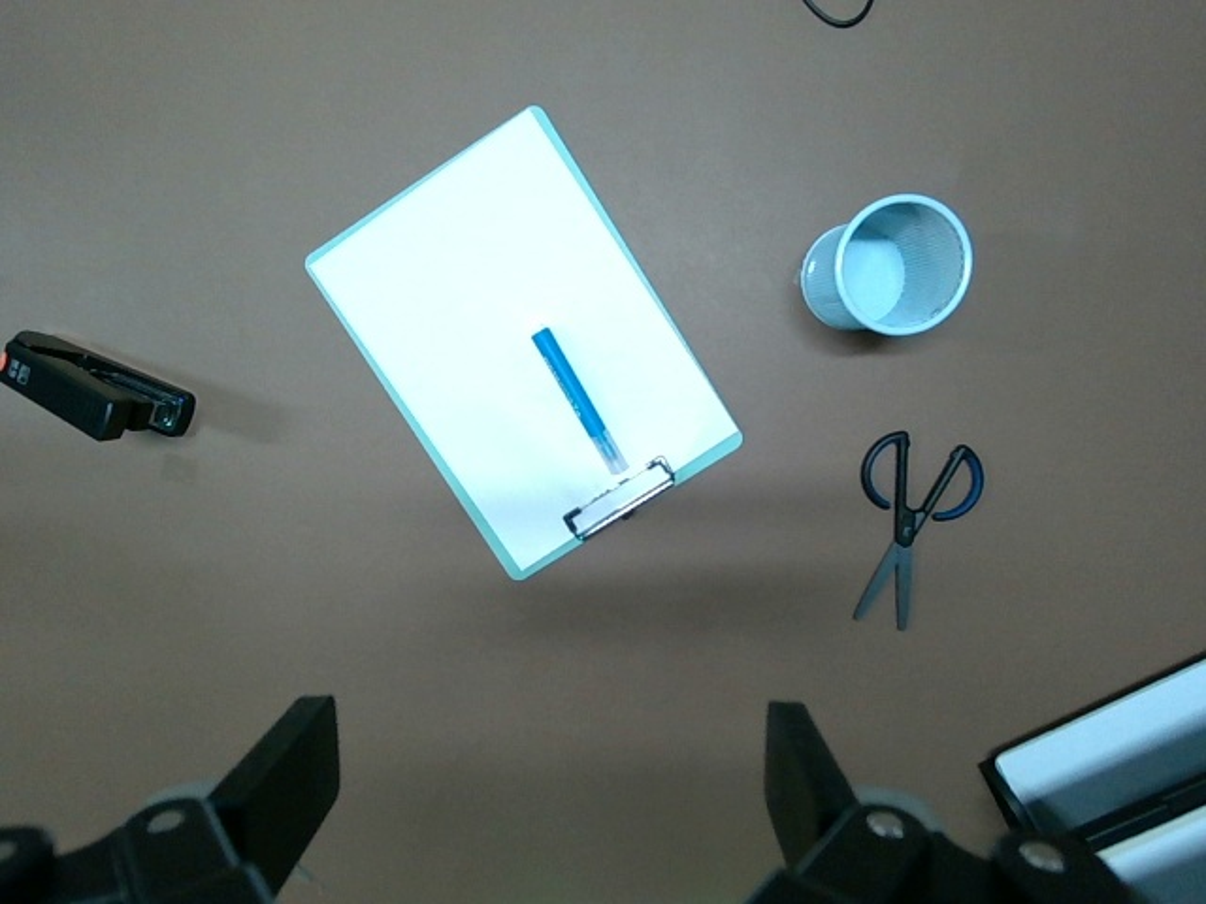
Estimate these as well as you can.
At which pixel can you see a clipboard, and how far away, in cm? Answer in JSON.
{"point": [434, 247], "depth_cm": 56.9}
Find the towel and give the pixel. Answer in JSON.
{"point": null}
